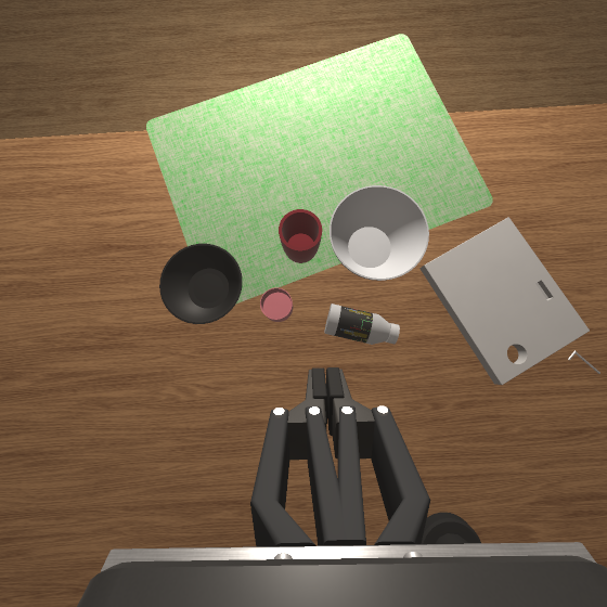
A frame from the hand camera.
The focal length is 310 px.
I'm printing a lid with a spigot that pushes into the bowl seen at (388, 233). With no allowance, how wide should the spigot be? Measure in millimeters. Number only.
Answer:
140
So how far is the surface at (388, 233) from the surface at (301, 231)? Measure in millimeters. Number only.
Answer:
144
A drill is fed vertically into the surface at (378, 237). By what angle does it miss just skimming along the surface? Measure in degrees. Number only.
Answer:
89
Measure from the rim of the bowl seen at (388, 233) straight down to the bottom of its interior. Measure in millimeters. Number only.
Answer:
67
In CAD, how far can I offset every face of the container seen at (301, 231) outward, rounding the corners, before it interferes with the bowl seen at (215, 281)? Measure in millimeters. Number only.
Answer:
72
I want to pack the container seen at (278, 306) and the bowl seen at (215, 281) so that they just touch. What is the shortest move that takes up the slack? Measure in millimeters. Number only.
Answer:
31
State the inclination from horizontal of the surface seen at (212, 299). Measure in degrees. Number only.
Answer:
2
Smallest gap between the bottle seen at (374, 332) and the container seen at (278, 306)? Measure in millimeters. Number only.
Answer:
57
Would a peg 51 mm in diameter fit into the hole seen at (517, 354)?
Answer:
No.
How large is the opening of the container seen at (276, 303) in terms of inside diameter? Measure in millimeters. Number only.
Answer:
46
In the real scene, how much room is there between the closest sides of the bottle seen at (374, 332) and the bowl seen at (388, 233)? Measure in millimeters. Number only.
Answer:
49
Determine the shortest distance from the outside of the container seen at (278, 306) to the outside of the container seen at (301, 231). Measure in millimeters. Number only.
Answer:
52
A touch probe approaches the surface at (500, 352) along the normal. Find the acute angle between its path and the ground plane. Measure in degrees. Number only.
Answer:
90
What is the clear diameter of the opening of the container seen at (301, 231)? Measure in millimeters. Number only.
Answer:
53
